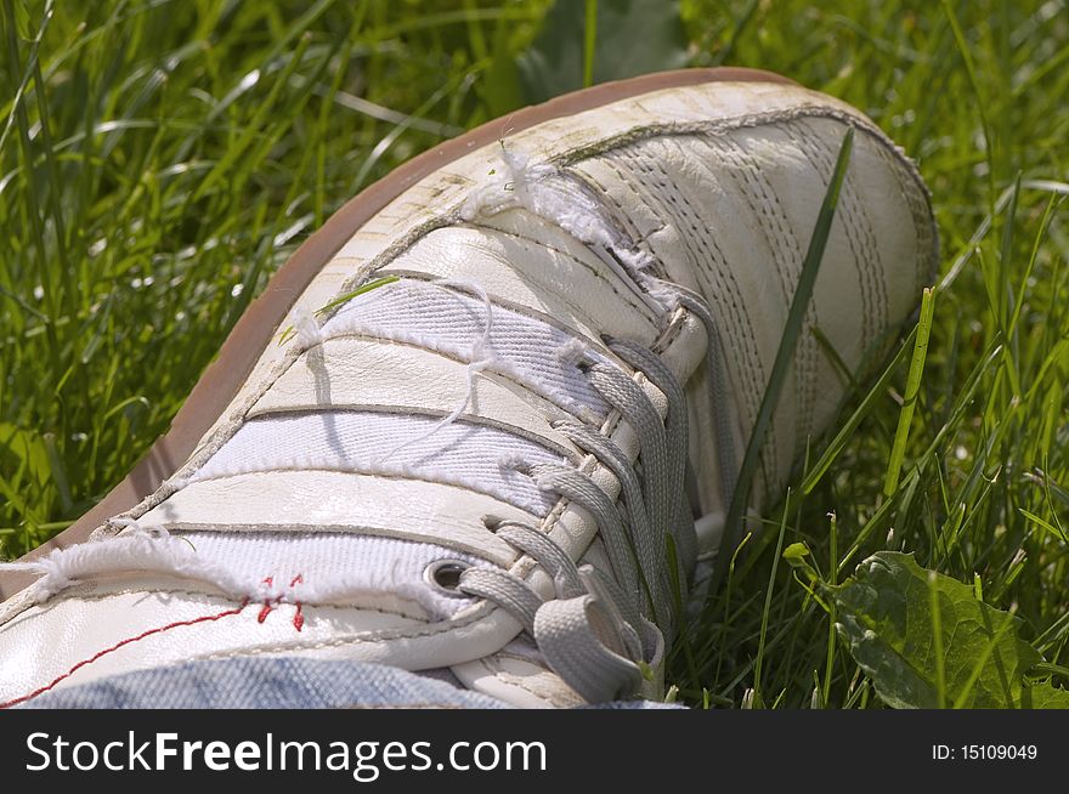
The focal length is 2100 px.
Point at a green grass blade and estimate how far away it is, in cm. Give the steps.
Pixel: (785, 357)
Edge pixels: (716, 583), (850, 128)
Size in the image = sqrt((850 - 716)**2 + (583 - 128)**2) = 474 px
Real size ~ 11.0 cm
Distance from the camera = focal length * real size / size in the image = 2100 * 11.0 / 474 = 48.7 cm
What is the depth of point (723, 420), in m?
0.497
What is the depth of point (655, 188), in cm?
50.7
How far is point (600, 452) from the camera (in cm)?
45.4
